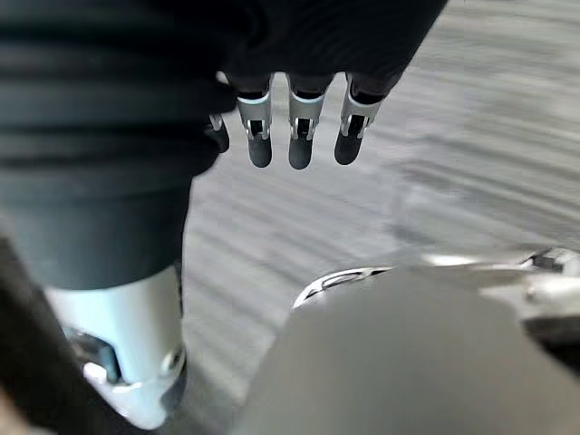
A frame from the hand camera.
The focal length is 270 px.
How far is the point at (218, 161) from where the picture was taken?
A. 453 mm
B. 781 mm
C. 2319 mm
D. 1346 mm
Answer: B
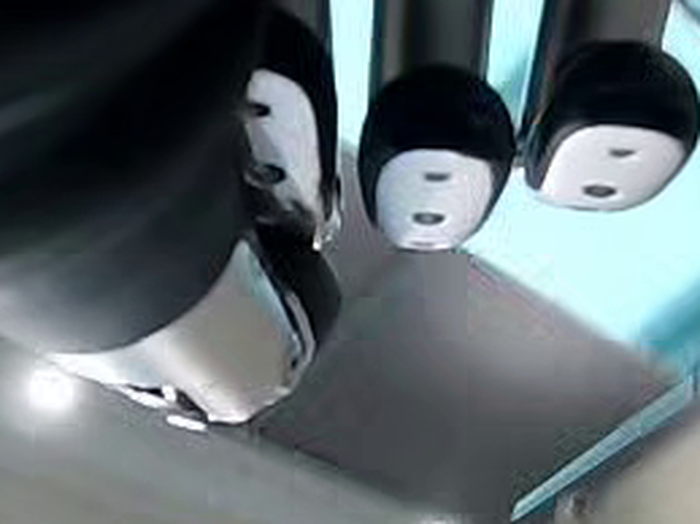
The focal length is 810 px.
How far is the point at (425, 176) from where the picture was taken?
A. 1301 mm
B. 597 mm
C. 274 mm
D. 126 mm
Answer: D
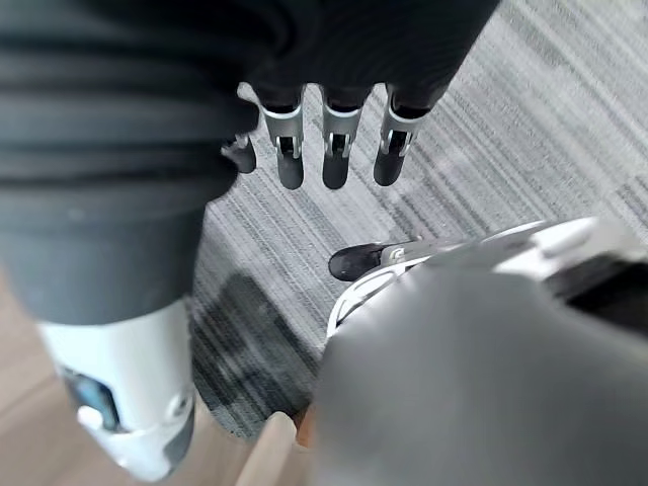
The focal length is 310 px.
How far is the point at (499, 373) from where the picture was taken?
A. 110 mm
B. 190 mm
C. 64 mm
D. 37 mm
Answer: A
